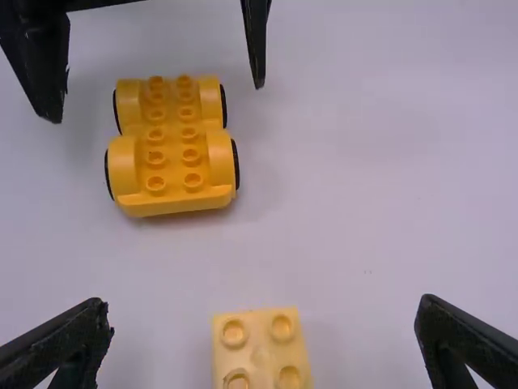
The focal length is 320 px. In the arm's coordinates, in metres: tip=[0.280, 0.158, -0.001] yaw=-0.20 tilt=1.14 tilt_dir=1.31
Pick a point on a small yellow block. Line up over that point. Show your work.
Small yellow block: pixel (261, 352)
Spot straight below the gripper: (256, 332)
Gap right in the image ≈ 0.001 m
Gap up in the image ≈ -0.007 m
Image right, in the arm's axes = (cos(yaw), sin(yaw)) = (cos(-0.20), sin(-0.20)) = (0.980, -0.199)
Image up, in the arm's axes = (-sin(yaw), cos(yaw)) = (0.199, 0.980)
Move = gap right × image right + gap up × image up = 0.001 × (0.980, -0.199) + (-0.007) × (0.199, 0.980) = (0.000, -0.007) m
Target = tip + move = (0.280, 0.158) + (0.000, -0.007) = (0.280, 0.151) m
Distance to move = √(0.000² + (-0.007)²) = 0.007 m
Lined up before the move (within 0.02 m)? 0.007 < 0.02, so yes
